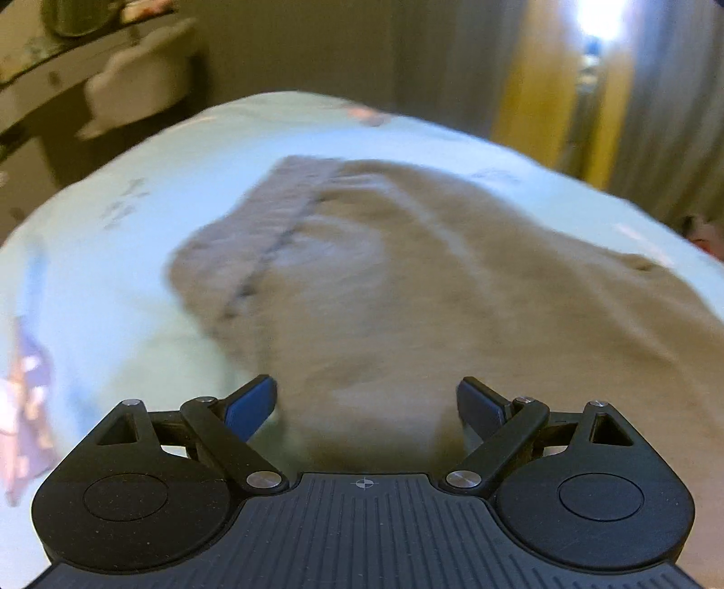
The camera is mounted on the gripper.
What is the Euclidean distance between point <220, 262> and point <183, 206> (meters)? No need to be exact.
0.17
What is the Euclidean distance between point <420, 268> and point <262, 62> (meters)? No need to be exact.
1.16
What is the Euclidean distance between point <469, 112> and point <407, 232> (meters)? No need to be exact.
0.81
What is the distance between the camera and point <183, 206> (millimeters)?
270
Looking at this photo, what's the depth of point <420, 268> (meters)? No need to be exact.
0.17
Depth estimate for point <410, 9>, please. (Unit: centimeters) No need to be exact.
64
